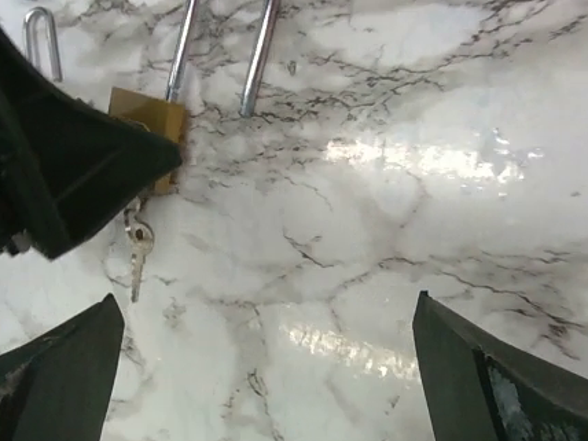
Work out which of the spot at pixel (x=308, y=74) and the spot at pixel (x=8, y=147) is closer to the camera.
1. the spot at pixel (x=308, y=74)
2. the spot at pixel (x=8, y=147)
2.

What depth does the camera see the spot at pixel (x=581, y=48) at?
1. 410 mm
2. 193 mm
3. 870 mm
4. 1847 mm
2.

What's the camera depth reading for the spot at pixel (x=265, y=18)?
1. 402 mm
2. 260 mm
2.

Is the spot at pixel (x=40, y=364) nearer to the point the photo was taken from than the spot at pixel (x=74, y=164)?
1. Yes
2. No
1.

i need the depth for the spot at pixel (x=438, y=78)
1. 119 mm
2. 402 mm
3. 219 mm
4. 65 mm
3.

